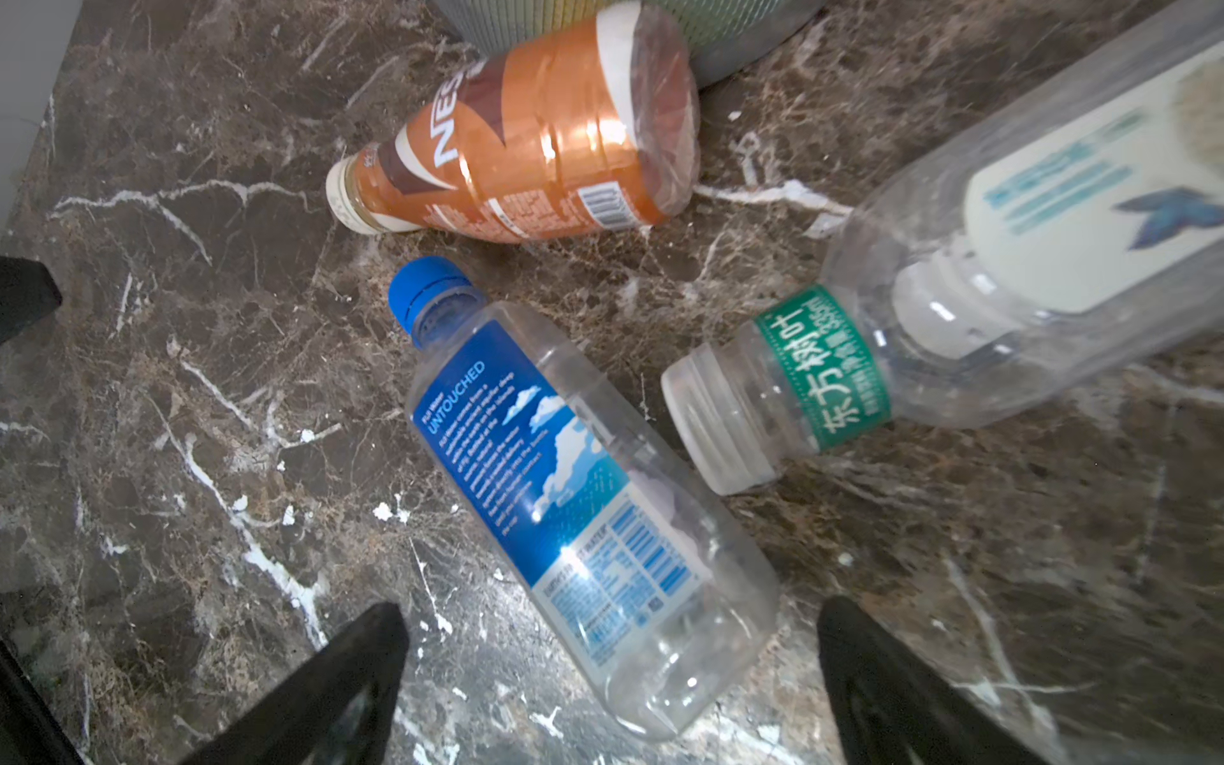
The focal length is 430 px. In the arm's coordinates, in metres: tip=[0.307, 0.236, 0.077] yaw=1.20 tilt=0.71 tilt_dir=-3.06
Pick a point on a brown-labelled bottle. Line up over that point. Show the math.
Brown-labelled bottle: pixel (530, 145)
Where the gripper would land: (624, 604)
Error right in the picture ≈ -0.024 m
Error up in the picture ≈ 0.118 m
Picture right, in the arm's axes = (cos(yaw), sin(yaw)) = (cos(1.20), sin(1.20)) = (0.362, 0.932)
Picture up, in the arm's axes = (-sin(yaw), cos(yaw)) = (-0.932, 0.362)
Move = error right × picture right + error up × picture up = -0.024 × (0.362, 0.932) + 0.118 × (-0.932, 0.362) = (-0.119, 0.020) m
New position = tip + move = (0.307, 0.236) + (-0.119, 0.020) = (0.188, 0.256) m
Distance to move = √((-0.119)² + 0.020²) = 0.121 m
Lined up to begin with (within 0.02 m)? 0.121 ≥ 0.02, so no
